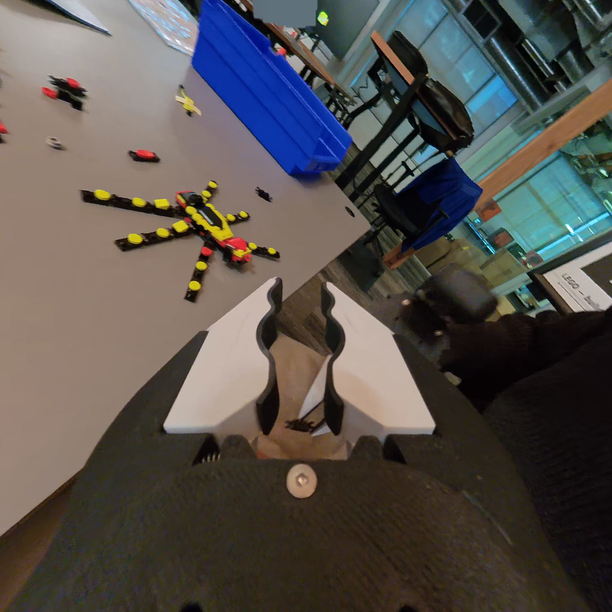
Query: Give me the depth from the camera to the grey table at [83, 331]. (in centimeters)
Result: Roughly 14.5 centimeters from the viewpoint.
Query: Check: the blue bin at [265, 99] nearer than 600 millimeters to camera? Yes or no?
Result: Yes.
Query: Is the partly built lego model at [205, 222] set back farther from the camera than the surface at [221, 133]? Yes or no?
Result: No.
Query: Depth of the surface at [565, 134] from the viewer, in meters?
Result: Looks like 2.001 meters.
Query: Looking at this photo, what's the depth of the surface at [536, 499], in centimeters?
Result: The surface at [536, 499] sits about 17.6 centimeters away.
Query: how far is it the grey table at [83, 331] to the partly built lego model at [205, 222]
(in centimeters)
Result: About 13.0 centimeters, straight-line.
